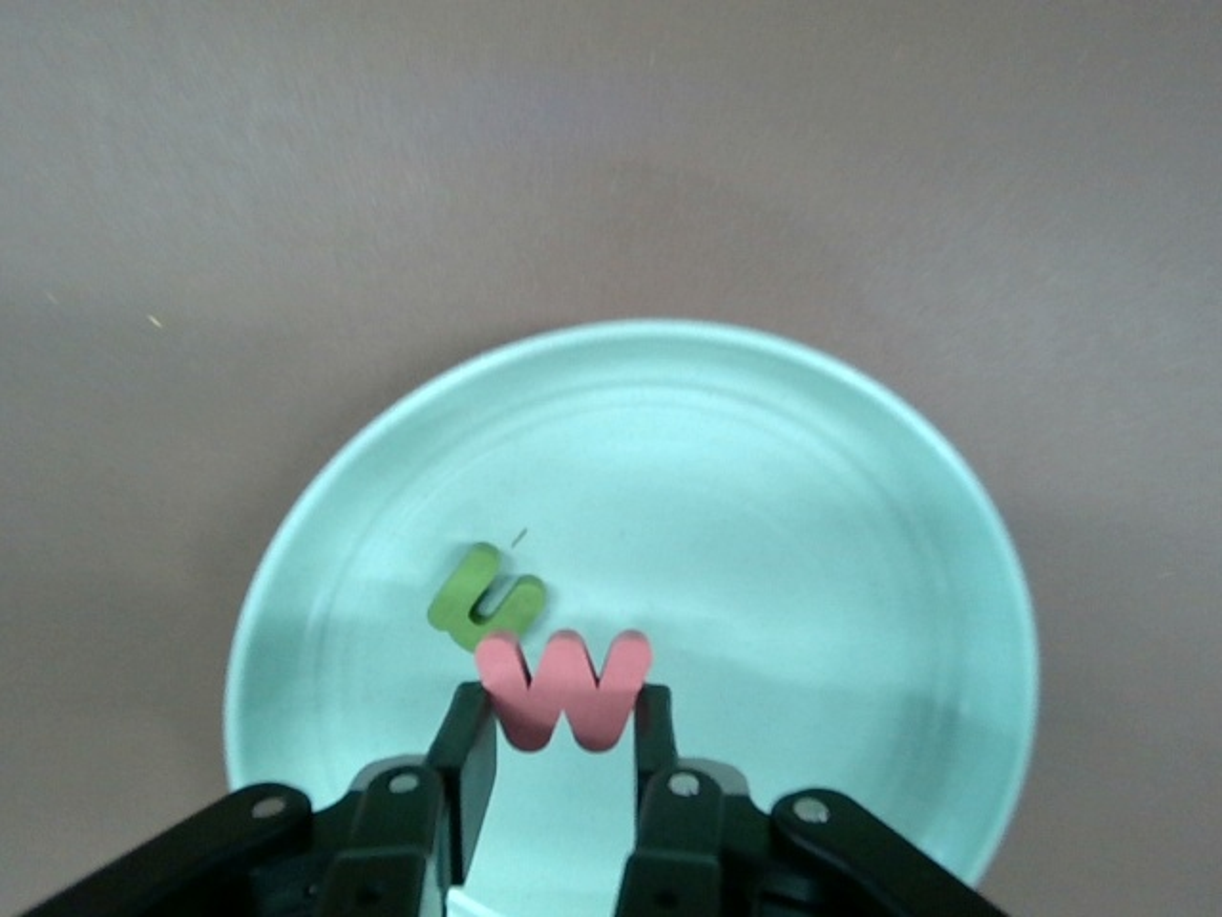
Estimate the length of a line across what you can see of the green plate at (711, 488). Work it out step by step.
Physical size ≈ 18.3 cm
Edge pixels: (275, 537), (1032, 624)
Size in the image = √((1032 - 275)² + (624 - 537)²) = 762 px
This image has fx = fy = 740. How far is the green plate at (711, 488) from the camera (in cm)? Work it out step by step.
Distance from the camera = focal length · physical size / size in the image = 740 · 18.3 / 762 = 17.8 cm
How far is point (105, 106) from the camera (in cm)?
17.0
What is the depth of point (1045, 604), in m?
0.213
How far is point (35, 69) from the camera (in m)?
0.168
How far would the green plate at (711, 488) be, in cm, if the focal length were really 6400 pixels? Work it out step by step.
Distance from the camera = focal length · physical size / size in the image = 6400 · 18.3 / 762 = 153.7 cm
